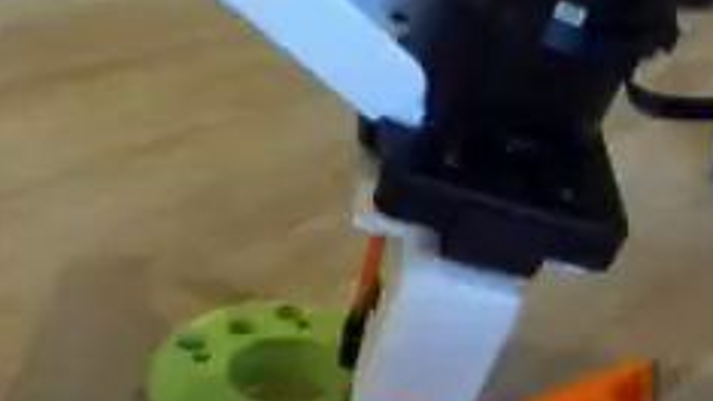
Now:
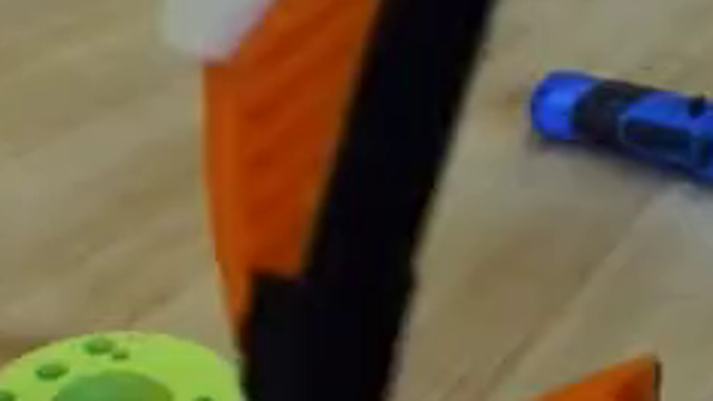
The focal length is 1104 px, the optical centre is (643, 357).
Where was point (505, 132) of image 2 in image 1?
[690, 160]
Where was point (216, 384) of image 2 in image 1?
hidden
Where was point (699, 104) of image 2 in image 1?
out of view
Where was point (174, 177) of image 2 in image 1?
hidden
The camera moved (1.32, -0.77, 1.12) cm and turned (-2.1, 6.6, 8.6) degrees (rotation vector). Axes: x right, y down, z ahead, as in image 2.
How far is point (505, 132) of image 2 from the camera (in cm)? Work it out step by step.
In image 1: (690, 160)
Lens distortion: small
Corrected for the turn = (690, 160) rotated by (2.1, -6.6, -8.6) degrees = (530, 122)
Parallax in x = 530 - 505 = 25 px
Pixels from centre = 530 - 643 = -113 px
Depth = (focal length · move right - pixels from centre · move ahead) / parallax = (1104 · 1.32 - (-113) · 1.12) / 25 = (1457.28 - (-126.56)) / 25 = 1583.84 / 25 = 63.4 cm
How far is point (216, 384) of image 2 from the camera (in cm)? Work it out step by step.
In image 1: hidden, so can't triangulate
Estimated depth ≈ 39.0 cm
